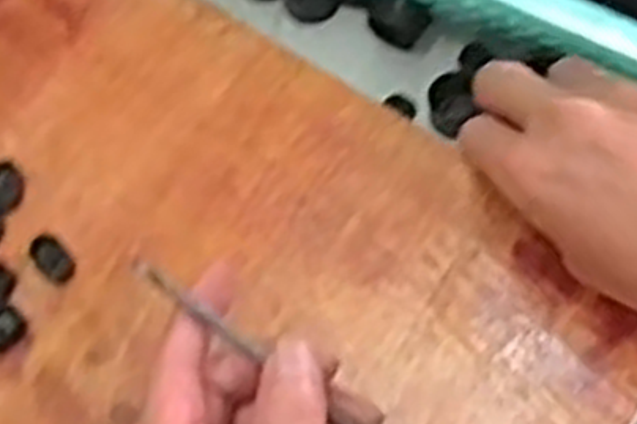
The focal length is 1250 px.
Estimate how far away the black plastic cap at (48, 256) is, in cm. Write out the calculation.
Opposite edges: (35, 237), (67, 283)
Actual span ≈ 2.3 cm
Span in pixels = √((67 - 35)² + (283 - 237)²) = 56 px
Depth = focal length · actual span / span in pixels = 1250 · 2.3 / 56 = 51.3 cm
